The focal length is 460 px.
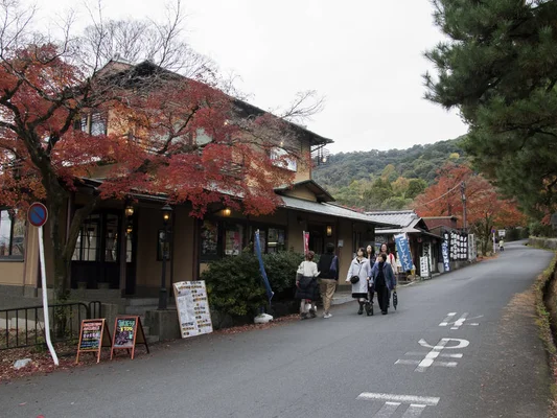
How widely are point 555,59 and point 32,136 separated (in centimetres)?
869

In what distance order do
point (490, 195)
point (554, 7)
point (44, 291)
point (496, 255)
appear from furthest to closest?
point (496, 255) → point (490, 195) → point (44, 291) → point (554, 7)

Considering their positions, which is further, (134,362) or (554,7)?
(134,362)

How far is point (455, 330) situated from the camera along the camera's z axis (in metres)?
9.84

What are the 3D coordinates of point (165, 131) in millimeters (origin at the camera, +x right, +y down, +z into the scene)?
(-2465, -1701, 10126)

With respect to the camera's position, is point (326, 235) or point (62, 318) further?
point (326, 235)

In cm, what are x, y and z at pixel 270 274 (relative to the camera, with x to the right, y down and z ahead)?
(-23, 183, 1291)

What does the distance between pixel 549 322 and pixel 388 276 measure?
4044 mm

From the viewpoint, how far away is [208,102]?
31.9 feet

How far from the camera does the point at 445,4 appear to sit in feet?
22.6

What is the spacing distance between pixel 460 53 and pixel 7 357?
9.85 meters

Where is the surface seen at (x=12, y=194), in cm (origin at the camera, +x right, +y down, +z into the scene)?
(-592, -31, 1033)

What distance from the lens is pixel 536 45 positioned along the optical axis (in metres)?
6.05

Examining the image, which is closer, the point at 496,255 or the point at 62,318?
the point at 62,318

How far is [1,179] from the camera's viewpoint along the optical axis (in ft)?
34.0

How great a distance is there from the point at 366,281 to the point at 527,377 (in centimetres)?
627

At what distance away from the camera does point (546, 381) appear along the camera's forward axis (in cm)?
614

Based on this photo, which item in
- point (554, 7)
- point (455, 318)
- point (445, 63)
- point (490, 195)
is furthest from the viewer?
point (490, 195)

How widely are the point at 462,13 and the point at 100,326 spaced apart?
7960 millimetres

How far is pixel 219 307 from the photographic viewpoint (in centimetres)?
1157

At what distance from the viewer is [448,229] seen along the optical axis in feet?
114

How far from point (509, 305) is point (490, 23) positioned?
10.2 meters

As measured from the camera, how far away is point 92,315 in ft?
33.9
